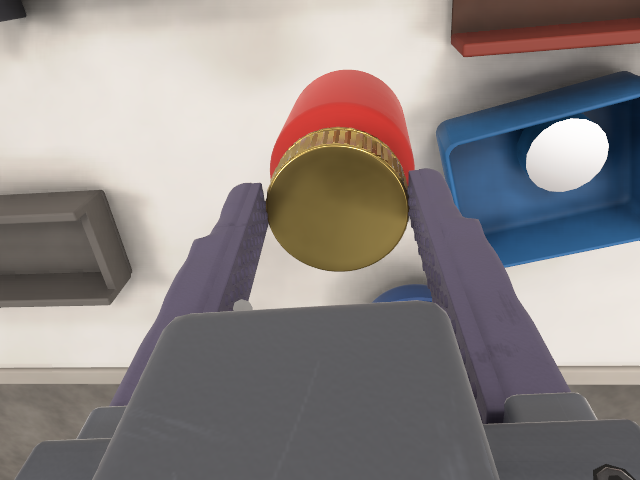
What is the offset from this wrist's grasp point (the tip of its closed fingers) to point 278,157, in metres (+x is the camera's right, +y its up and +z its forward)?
(-0.022, 0.018, 0.019)

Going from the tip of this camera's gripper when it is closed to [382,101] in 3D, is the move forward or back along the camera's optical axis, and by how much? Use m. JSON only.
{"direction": "forward", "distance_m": 0.030}

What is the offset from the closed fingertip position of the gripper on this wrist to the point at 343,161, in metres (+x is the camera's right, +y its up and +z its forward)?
(0.002, 0.011, -0.012)

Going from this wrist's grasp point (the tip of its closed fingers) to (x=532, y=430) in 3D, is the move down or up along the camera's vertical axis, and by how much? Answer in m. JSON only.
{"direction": "down", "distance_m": 0.039}

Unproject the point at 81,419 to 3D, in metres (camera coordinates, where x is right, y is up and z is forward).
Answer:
(-0.973, -0.732, 1.924)

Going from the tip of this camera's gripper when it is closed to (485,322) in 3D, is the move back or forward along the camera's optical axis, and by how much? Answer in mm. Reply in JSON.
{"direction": "back", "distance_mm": 76}

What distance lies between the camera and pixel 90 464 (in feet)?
0.203

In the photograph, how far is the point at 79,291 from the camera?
17.05 inches

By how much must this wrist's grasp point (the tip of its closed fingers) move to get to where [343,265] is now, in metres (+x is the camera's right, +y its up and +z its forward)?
(0.003, -0.025, 0.009)

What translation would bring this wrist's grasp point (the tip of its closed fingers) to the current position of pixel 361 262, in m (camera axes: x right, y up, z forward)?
(0.010, -0.023, 0.008)

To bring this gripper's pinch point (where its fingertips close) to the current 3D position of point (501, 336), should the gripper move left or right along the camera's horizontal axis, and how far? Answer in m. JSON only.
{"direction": "right", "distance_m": 0.028}

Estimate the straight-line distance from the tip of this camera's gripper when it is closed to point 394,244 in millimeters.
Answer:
27

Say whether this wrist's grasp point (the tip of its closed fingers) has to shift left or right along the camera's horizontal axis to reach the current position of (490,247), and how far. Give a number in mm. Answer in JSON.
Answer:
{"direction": "right", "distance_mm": 36}

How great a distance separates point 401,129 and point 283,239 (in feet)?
0.211

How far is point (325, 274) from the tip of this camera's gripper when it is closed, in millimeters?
283

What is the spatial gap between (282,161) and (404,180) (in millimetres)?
44

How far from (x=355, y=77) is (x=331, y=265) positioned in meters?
0.094

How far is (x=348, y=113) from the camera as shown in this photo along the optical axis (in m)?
0.176

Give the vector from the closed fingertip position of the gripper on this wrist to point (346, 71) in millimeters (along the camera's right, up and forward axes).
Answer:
(7, 66, 60)

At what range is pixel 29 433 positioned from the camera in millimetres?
2004
